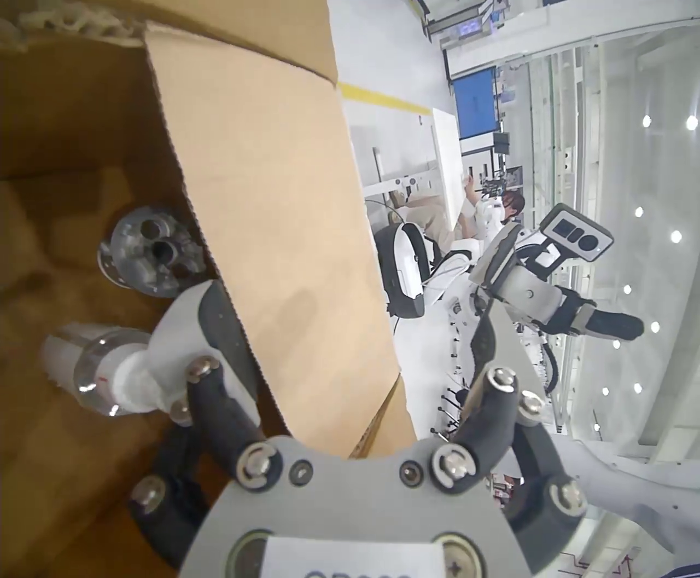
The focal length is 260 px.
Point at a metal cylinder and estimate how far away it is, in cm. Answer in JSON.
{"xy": [150, 257], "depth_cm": 17.5}
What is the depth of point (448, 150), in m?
1.437
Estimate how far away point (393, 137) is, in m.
2.635
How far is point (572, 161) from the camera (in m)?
6.223
